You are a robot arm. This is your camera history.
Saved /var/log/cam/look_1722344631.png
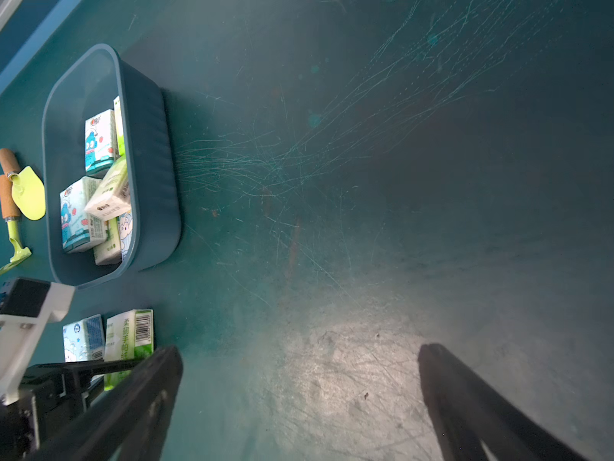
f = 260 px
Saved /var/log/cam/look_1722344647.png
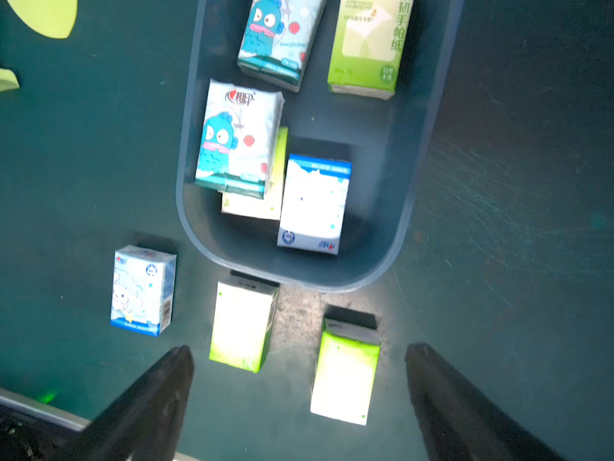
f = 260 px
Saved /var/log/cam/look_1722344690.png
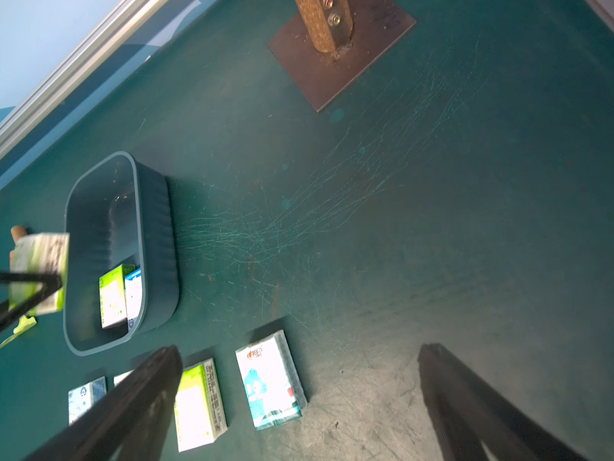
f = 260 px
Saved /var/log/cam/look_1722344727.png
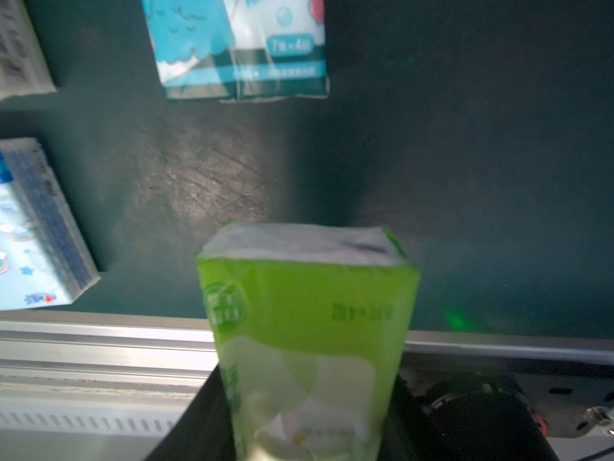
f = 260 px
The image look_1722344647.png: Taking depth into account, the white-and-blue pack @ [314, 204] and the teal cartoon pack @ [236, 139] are 3 in apart.
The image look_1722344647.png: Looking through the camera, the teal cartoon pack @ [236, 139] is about 7 in away.
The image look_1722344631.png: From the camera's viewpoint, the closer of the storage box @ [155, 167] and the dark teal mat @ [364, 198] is the dark teal mat.
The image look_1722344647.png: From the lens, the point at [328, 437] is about 11 in away.
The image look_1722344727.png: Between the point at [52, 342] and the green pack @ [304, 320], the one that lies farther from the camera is the point at [52, 342].
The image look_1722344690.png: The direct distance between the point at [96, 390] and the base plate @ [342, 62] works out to 22 in.
